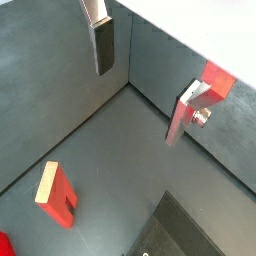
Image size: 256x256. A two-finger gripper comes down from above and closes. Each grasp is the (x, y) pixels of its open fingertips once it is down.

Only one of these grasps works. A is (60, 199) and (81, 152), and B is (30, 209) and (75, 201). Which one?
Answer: B

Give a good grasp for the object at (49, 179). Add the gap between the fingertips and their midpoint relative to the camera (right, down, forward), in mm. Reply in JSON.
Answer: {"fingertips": [[42, 220], [64, 167]], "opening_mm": 58, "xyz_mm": [-97, 65, 213]}

